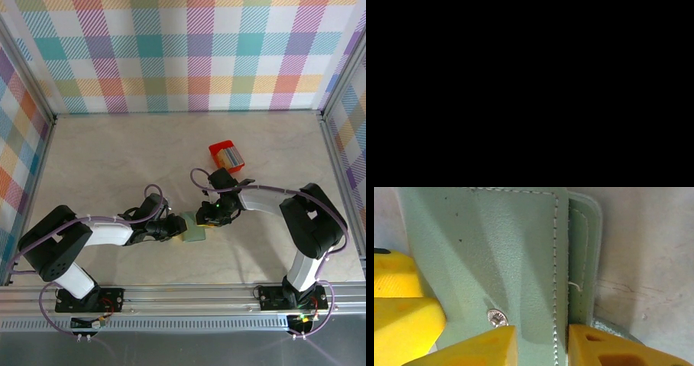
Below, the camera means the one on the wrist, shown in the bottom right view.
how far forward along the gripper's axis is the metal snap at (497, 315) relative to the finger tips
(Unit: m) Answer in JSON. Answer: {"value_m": 0.009}
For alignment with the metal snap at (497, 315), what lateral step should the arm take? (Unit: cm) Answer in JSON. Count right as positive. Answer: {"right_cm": -1.6}
